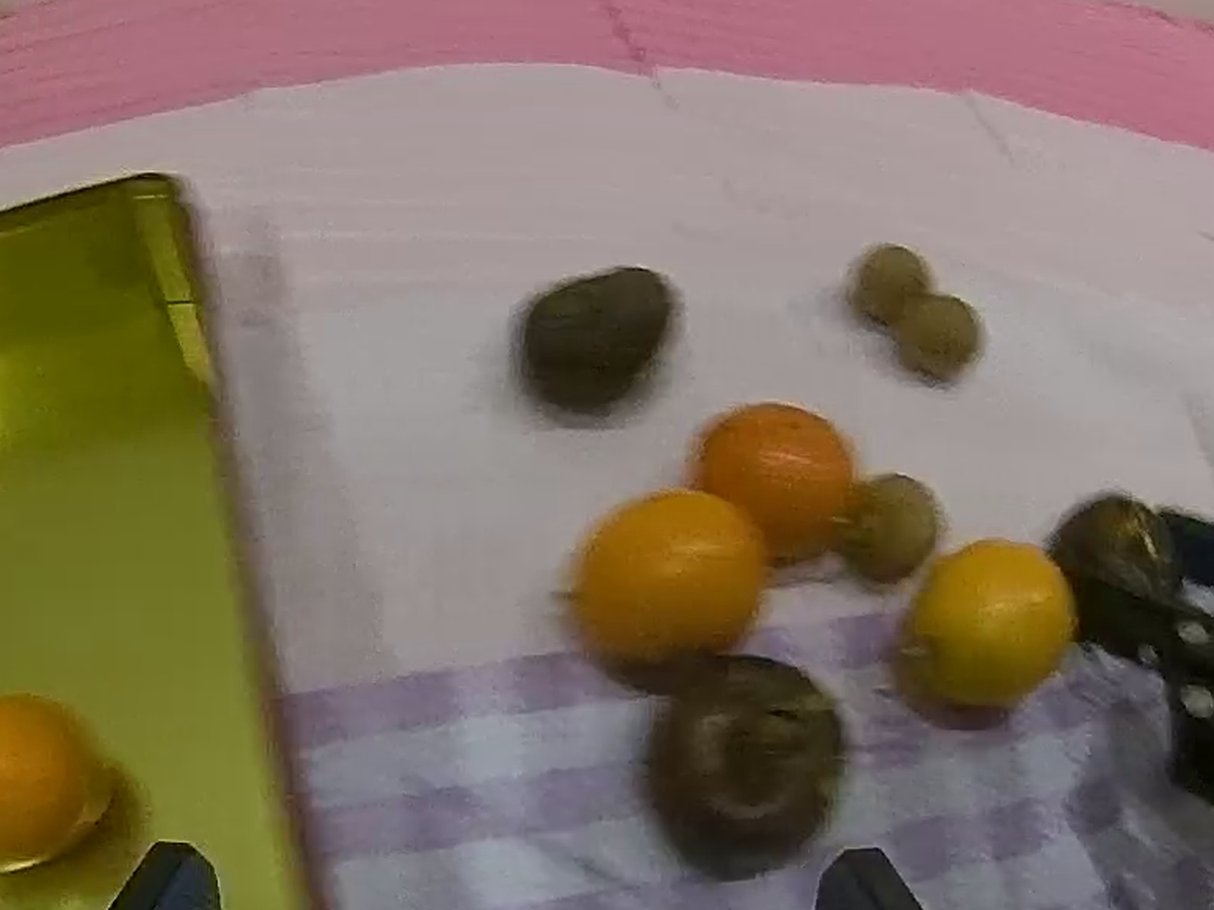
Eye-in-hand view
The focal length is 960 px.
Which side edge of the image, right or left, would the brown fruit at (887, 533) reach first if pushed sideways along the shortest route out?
right

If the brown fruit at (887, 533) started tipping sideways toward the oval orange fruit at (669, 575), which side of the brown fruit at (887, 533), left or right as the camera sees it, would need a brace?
left

